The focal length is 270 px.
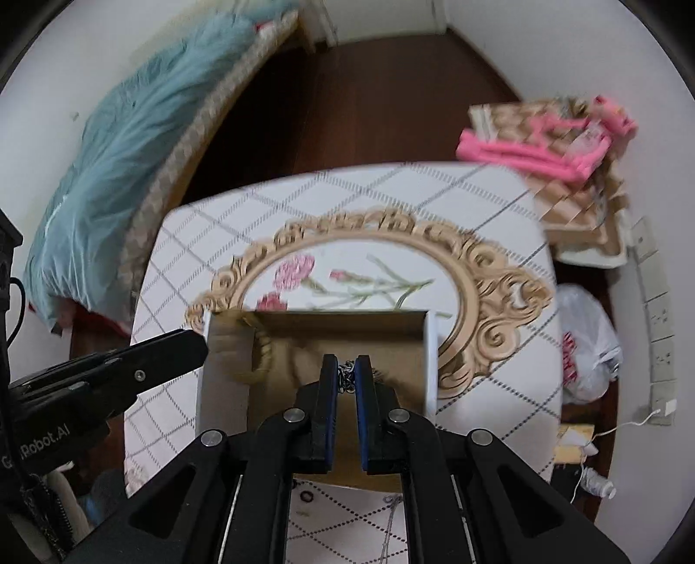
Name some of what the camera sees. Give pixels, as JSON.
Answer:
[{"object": "plastic bag", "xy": [587, 343]}, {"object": "bed", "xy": [109, 143]}, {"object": "silver chain", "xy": [346, 378]}, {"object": "bracelet", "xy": [263, 352]}]

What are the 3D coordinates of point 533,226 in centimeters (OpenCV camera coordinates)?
(19.8, -7.3, 22.6)

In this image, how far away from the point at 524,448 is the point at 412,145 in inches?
39.48

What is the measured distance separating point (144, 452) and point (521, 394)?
0.49m

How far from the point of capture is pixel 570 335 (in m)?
0.41

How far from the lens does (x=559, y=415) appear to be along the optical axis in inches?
6.60

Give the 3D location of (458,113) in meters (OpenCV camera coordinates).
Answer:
(0.484, -0.776, 0.880)

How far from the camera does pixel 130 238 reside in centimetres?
43.7

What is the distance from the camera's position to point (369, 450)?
0.215 ft

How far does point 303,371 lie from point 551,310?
24.6 cm

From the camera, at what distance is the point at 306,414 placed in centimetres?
7.7

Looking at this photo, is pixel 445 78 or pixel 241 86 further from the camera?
pixel 445 78

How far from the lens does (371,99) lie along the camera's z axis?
1030 mm

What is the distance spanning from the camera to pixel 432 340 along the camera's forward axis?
6.15 inches

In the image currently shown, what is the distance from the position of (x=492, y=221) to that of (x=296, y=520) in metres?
0.37

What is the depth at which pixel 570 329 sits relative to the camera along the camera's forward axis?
1.398ft

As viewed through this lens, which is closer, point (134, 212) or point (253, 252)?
point (253, 252)

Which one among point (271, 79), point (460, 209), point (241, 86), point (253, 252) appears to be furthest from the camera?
point (271, 79)
